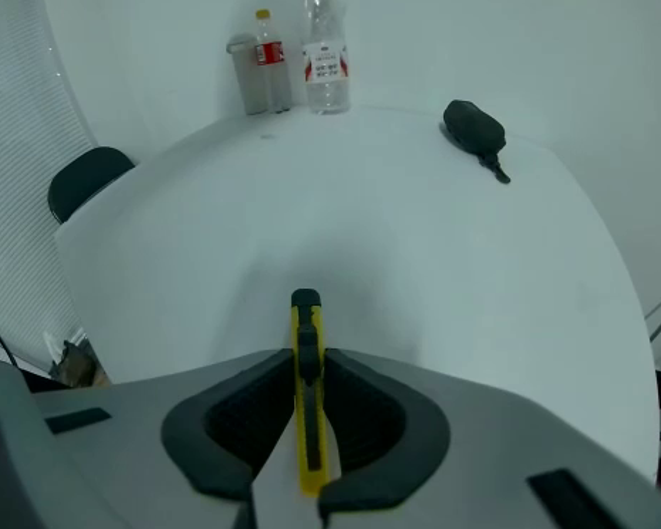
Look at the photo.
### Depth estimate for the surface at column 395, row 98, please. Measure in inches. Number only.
16.3

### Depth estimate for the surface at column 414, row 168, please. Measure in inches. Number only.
10.3

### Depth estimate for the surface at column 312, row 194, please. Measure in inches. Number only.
9.1

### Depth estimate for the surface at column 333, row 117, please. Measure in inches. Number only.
16.1

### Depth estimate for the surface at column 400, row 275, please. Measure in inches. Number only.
6.6

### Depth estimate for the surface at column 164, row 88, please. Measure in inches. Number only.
20.2

